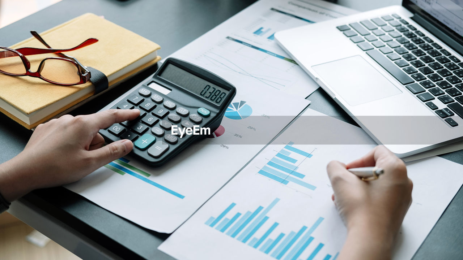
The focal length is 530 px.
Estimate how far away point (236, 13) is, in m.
0.896
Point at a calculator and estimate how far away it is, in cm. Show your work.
Pixel: (171, 110)
Opposite edges: (108, 142), (225, 80)
Apparent size = sqrt((225 - 108)**2 + (142 - 80)**2) = 132 px
Real size ~ 16.0 cm
Depth = focal length * real size / apparent size = 530 * 16.0 / 132 = 64.2 cm
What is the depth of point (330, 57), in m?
0.753
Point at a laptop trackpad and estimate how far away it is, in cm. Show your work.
Pixel: (355, 80)
Opposite edges: (312, 66), (400, 93)
Apparent size = sqrt((400 - 312)**2 + (93 - 66)**2) = 92 px
Real size ~ 12.3 cm
Depth = focal length * real size / apparent size = 530 * 12.3 / 92 = 70.9 cm
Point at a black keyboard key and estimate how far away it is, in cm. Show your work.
Pixel: (390, 67)
Opposite edges: (368, 50), (411, 82)
Apparent size = sqrt((411 - 368)**2 + (82 - 50)**2) = 54 px
Real size ~ 7.3 cm
Depth = focal length * real size / apparent size = 530 * 7.3 / 54 = 71.6 cm
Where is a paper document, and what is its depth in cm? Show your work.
Pixel: (191, 165)
Opposite edges: (108, 210), (306, 100)
Apparent size = sqrt((306 - 108)**2 + (210 - 100)**2) = 227 px
Real size ~ 25.8 cm
Depth = focal length * real size / apparent size = 530 * 25.8 / 227 = 60.2 cm
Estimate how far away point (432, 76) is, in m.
0.706
